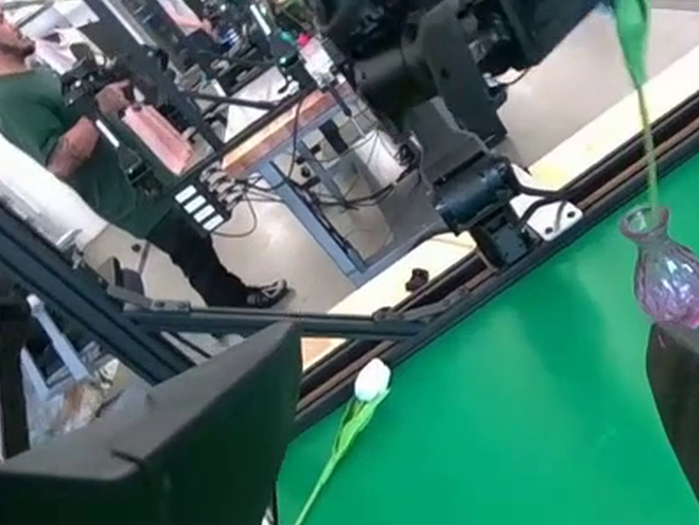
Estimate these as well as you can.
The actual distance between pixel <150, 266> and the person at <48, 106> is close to 1.122 m.
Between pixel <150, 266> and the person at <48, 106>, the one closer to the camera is the person at <48, 106>.
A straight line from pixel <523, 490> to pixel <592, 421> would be 0.078 m long.
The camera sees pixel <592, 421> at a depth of 0.444 m.
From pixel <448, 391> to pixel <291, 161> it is 1.403 m.
